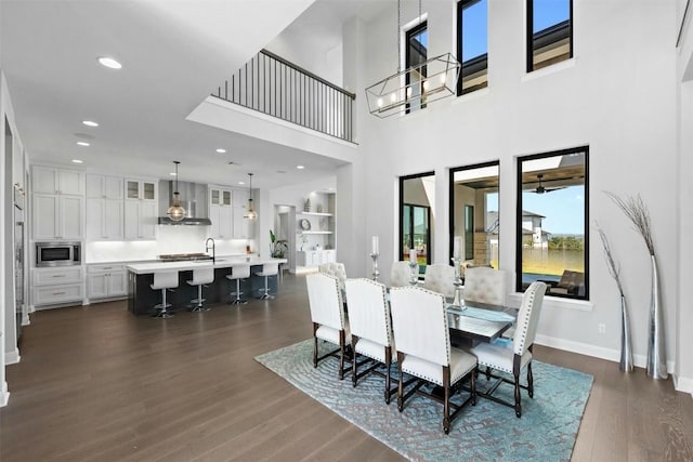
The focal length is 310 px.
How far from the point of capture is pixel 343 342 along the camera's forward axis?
304 centimetres

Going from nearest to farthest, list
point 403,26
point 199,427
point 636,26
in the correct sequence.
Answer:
point 199,427, point 636,26, point 403,26

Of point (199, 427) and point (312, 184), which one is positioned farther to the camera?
point (312, 184)

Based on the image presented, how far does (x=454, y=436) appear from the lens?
2.23 m

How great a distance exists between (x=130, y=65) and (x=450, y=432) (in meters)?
3.80

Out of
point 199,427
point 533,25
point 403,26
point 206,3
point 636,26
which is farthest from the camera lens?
point 403,26

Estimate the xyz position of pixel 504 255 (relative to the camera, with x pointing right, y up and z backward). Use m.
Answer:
(2.18, -0.34, -4.33)

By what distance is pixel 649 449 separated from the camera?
82.7 inches

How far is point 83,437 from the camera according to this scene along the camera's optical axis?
224cm

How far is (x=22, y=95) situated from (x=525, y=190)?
582 centimetres

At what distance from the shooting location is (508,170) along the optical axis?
4.27m

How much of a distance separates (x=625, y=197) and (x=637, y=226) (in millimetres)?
335

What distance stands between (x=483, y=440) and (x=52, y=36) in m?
4.10

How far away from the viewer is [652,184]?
10.7ft

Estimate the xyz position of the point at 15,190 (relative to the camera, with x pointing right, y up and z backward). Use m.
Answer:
(-3.88, 0.47, -3.67)

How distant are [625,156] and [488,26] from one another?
255cm

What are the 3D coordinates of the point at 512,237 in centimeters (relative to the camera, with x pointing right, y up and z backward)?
(226, -9, -425)

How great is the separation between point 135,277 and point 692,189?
742 centimetres

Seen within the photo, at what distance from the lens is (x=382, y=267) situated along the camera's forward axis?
5742 mm

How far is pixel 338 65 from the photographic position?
347 inches

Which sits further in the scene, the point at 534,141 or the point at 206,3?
the point at 534,141

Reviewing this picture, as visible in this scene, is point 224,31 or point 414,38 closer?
point 224,31

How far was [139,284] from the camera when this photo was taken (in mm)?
5508
